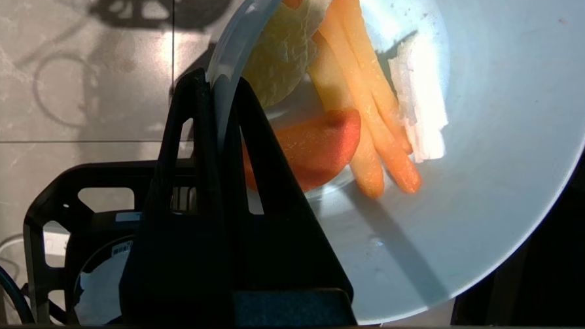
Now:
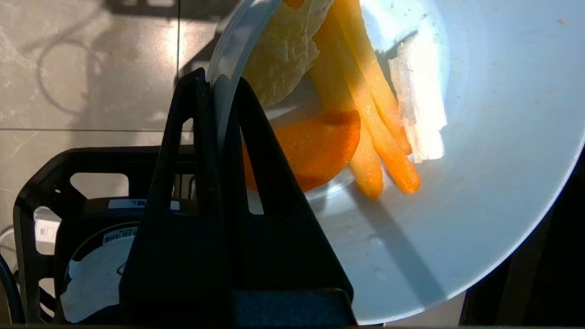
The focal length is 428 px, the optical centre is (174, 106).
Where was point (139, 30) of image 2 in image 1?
[134, 42]
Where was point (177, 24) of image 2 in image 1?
[171, 36]
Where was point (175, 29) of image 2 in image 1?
[170, 40]
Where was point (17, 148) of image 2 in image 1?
[15, 161]
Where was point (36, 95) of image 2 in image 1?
[34, 107]
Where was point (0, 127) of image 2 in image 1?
out of view
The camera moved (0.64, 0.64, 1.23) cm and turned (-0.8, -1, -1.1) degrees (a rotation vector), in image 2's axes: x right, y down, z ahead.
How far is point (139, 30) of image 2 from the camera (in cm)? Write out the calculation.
Match in image 1: (134, 42)
Lens distortion: small
Without the rotation = (134, 42) rotated by (0.8, 1, 1.1) degrees = (143, 35)
Shift in y = 35 − 30 = 5 px, too small to triangulate
Depth ≈ 71.1 cm
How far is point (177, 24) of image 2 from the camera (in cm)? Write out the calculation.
Match in image 1: (171, 36)
Lens distortion: small
Without the rotation = (171, 36) rotated by (0.8, 1, 1.1) degrees = (180, 30)
Shift in y = 30 − 24 = 6 px, too small to triangulate
Depth ≈ 70.9 cm
